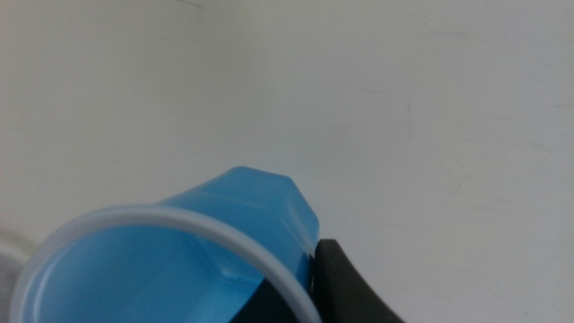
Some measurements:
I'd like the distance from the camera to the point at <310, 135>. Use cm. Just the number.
19.9
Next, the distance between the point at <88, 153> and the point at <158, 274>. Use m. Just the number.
0.083
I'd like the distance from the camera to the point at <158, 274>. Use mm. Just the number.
149
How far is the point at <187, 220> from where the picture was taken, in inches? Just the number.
6.4
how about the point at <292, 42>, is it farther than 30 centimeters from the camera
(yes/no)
no
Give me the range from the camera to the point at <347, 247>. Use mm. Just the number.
210
